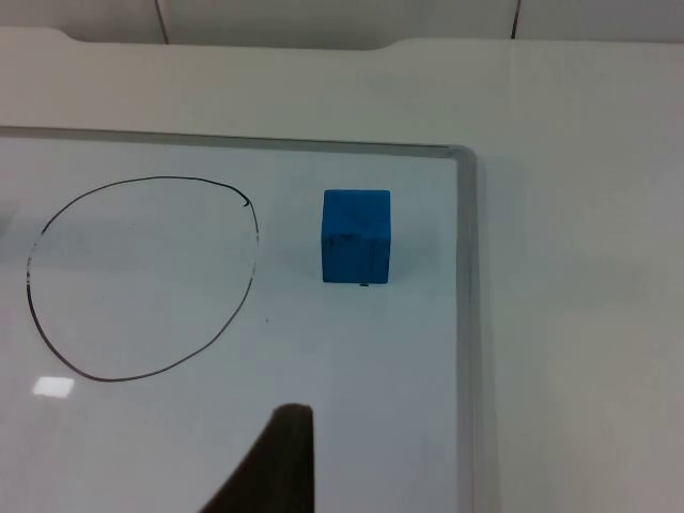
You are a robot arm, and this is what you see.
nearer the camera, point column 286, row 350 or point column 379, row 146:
point column 286, row 350
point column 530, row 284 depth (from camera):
19 inches
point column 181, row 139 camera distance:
24 inches
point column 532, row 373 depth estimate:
17 inches
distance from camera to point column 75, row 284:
20 inches
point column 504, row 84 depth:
26 inches
